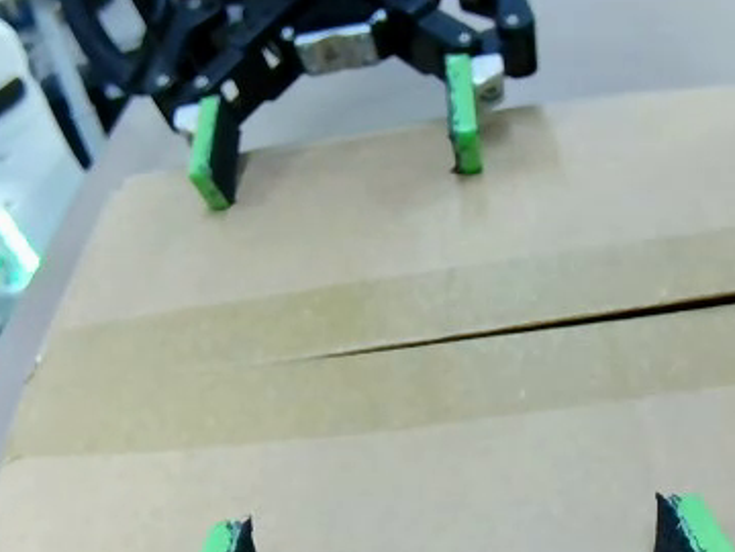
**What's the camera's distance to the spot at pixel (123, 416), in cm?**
19.7

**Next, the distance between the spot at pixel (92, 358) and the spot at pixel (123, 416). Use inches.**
1.2

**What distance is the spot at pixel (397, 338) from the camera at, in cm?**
19.9

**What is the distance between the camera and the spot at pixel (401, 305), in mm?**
209

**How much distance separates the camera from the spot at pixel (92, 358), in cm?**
21.9

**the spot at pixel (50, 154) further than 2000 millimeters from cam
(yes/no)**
No

